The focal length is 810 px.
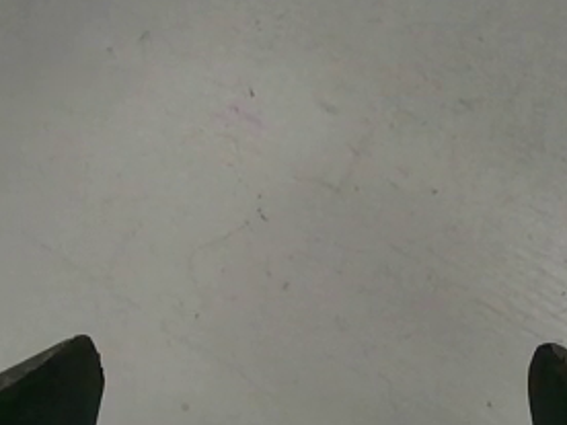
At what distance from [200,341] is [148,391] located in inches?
1.22

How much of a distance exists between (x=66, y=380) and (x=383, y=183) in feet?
0.71

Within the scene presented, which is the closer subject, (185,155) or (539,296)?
(539,296)

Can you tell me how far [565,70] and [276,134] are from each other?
0.12 m

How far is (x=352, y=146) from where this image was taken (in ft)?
1.12

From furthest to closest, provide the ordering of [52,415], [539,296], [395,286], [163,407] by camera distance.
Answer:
[163,407] → [395,286] → [539,296] → [52,415]

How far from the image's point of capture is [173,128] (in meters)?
0.38

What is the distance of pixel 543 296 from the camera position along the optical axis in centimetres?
29.6

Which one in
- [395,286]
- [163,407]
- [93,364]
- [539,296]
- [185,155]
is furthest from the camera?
[185,155]

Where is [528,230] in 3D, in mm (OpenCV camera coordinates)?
(95, 7, 304)

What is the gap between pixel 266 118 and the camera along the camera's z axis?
36.0 centimetres

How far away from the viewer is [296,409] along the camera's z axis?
318 millimetres

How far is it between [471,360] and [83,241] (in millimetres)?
185

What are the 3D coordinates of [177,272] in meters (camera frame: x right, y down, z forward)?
(-0.046, 0.026, 0.354)

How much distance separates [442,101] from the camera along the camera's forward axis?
0.33 m

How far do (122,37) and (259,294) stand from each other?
5.88 inches

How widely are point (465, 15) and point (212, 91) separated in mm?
117

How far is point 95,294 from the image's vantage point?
36.6 cm

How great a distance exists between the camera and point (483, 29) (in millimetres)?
334

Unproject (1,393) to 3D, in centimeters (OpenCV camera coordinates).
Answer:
(-3.9, 2.5, 11.3)

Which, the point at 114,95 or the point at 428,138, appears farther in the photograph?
the point at 114,95

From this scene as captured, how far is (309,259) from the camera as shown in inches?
13.15

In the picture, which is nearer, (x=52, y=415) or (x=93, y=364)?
(x=52, y=415)
